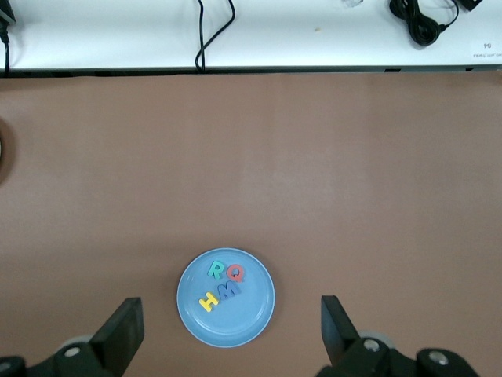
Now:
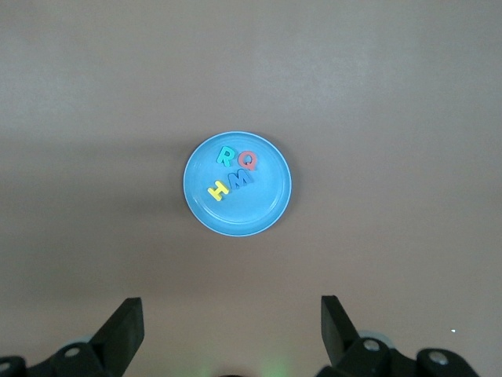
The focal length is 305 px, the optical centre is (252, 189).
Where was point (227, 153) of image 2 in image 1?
[217, 267]
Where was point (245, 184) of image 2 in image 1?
[233, 295]
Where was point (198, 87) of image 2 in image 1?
[193, 211]
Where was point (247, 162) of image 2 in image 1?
[235, 275]
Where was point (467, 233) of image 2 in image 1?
[441, 337]
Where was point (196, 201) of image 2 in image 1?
[188, 313]
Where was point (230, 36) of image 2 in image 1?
[221, 172]
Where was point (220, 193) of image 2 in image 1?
[210, 304]
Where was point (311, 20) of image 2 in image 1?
[283, 160]
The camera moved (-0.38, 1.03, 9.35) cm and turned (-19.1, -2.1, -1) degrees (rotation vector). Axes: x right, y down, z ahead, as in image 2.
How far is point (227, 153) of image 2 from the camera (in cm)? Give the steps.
Same point in image 1: (217, 267)
Lens distortion: small
Without the rotation = (217, 267) rotated by (19.1, 2.1, 1) degrees = (229, 163)
Parallax in y = 163 - 153 = 10 px
Pixels from centre = 163 - 189 = -26 px
Depth = (focal length * move down - pixels from centre * move ahead) / parallax = (305 * 1.03 - (-26) * 9.35) / 10 = (314.15 - (-243.1)) / 10 = 557.25 / 10 = 55.7 cm
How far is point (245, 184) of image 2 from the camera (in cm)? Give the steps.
Same point in image 1: (233, 295)
Lens distortion: small
Without the rotation = (233, 295) rotated by (19.1, 2.1, 1) degrees = (244, 189)
Parallax in y = 189 - 184 = 5 px, too small to triangulate
Depth: about 56.8 cm
